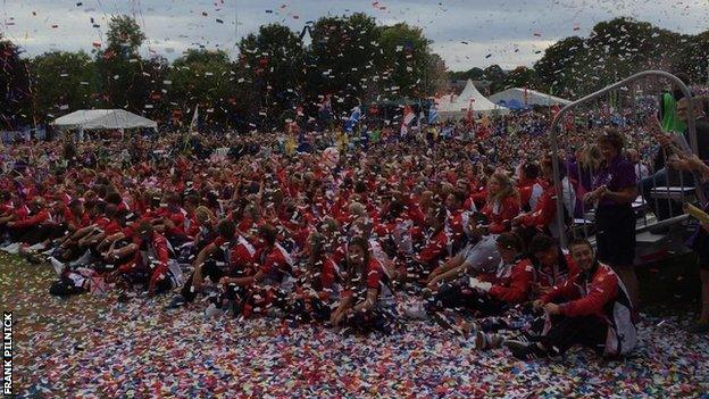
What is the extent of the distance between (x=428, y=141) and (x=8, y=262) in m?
15.0

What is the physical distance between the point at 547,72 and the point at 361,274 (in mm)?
61302

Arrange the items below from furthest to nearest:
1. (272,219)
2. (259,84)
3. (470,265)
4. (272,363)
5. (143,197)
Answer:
(259,84), (143,197), (272,219), (470,265), (272,363)

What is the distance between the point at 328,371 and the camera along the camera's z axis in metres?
6.50

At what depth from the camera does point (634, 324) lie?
20.8ft

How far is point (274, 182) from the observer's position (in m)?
14.4

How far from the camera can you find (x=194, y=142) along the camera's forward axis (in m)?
27.3

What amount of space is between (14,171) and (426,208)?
1537cm

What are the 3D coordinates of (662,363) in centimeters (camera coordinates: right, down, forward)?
(274, 145, 615)

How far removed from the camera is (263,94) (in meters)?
50.8

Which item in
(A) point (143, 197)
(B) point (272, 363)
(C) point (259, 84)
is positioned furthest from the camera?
(C) point (259, 84)

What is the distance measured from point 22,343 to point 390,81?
46.9 metres

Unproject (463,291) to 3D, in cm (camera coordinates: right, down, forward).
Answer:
(124, 105, 791)

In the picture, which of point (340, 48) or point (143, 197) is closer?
point (143, 197)

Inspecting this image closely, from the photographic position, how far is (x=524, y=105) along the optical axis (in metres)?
36.5

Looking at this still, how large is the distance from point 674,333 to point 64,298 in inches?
325

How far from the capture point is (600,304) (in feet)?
19.7

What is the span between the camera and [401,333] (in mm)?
7410

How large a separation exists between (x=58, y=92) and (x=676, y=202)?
189ft

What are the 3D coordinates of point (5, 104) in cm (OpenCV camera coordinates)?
(-2007, -548, 3978)

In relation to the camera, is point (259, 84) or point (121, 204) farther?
point (259, 84)

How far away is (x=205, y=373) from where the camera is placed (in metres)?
6.62

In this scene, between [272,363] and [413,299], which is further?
[413,299]
